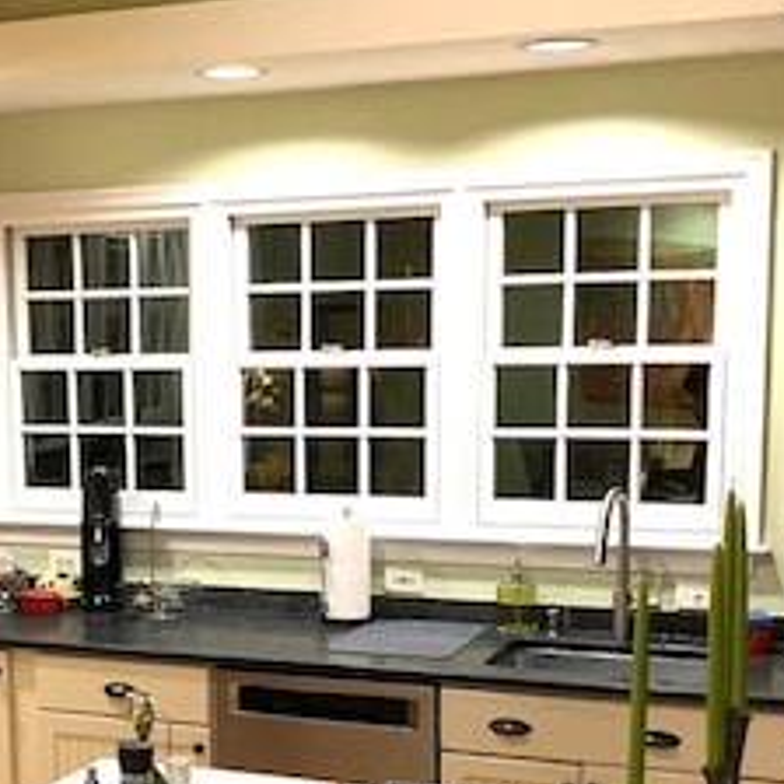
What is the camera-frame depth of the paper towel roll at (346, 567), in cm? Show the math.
Opposite edges: (347, 510), (347, 623)
Actual size across the view ≈ 31.3 cm
Apparent size = 623 − 510 = 113 px
Focal length ≈ 1690 px
Depth = focal length × actual size / apparent size = 1690 × 31.3 / 113 = 468.1 cm
